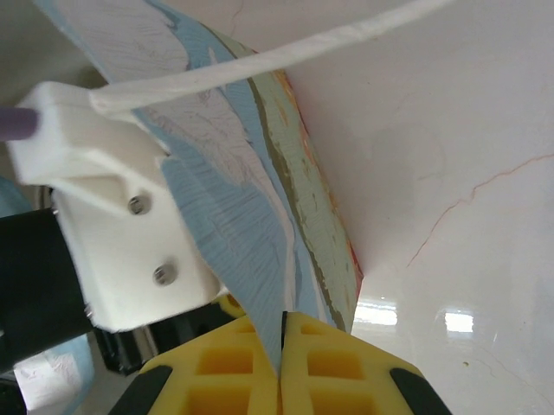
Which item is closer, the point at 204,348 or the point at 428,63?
the point at 204,348

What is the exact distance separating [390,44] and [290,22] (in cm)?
9.0

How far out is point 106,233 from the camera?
96mm

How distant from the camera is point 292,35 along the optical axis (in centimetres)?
30.1

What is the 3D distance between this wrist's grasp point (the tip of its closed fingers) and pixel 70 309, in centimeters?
8.3

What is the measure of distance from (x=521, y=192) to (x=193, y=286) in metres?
0.28

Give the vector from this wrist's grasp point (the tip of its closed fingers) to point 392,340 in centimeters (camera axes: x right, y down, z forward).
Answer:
(11.1, 9.3, 22.9)

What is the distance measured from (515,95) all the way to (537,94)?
1.5cm

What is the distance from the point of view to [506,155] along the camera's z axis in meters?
0.27

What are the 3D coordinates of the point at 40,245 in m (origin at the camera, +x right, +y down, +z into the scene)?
(-0.084, 0.014, 0.121)

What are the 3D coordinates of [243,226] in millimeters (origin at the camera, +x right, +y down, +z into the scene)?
(-8, 5, 88)

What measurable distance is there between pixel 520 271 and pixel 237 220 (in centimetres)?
29.2

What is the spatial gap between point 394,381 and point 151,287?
0.217 ft

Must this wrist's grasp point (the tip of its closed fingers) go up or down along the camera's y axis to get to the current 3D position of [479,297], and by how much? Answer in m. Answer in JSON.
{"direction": "down", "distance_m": 0.045}

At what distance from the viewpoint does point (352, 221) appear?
31.4cm

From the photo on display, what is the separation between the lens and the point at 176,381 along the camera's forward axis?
2.35 inches

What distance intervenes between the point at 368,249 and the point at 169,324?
0.696 feet

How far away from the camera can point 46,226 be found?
0.13 metres

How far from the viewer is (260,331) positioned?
7.4cm

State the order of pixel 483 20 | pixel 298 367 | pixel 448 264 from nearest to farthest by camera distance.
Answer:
pixel 298 367 < pixel 483 20 < pixel 448 264

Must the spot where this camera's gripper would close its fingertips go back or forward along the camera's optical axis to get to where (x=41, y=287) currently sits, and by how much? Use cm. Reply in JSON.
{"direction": "forward", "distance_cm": 2.3}

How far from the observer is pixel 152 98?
3.26 inches

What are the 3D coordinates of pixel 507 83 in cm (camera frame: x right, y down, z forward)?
(17.9, -9.6, 25.9)

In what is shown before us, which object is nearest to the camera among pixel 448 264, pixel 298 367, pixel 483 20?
pixel 298 367

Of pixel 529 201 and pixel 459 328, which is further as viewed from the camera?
pixel 459 328

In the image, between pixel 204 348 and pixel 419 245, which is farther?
pixel 419 245

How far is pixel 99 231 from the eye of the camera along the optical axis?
9.7 centimetres
